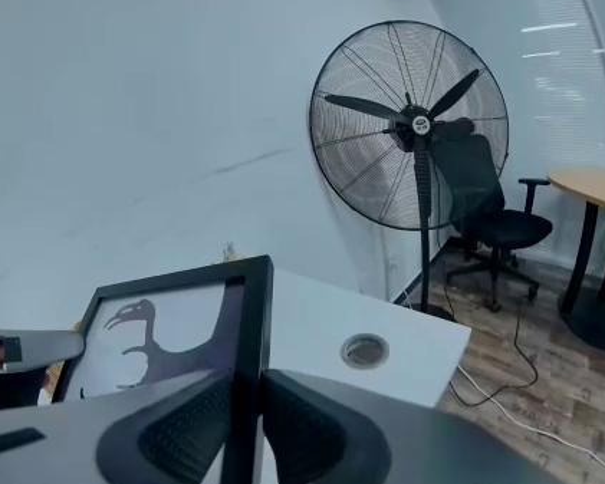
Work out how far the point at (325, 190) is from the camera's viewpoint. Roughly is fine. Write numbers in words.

Eighty-five centimetres.

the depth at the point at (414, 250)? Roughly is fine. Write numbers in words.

One hundred forty-four centimetres.

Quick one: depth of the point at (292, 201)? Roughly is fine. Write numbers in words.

Seventy-six centimetres.

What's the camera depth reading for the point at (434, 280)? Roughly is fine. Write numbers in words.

One hundred fifty-three centimetres.

